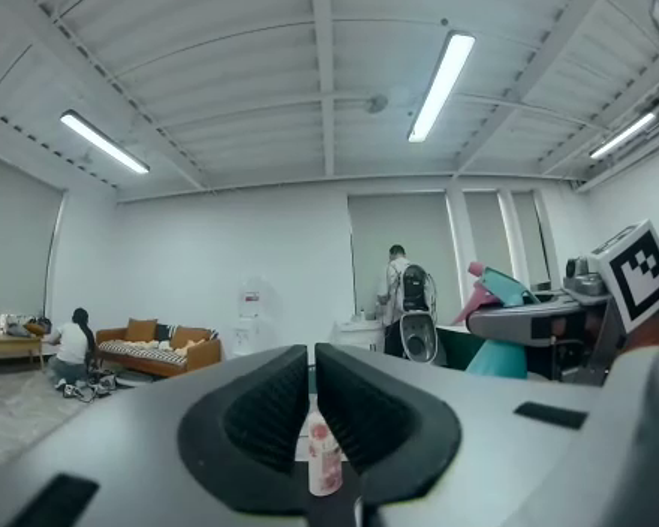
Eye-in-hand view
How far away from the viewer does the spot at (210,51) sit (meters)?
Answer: ~1.064 m.
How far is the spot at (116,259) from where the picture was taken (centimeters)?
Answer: ~283.2 cm.
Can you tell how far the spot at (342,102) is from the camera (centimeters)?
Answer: ~177.7 cm.
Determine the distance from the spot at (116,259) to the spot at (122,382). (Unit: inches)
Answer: ~84.7 in.
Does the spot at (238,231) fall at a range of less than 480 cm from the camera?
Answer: Yes.
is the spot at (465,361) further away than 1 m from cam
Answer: Yes.
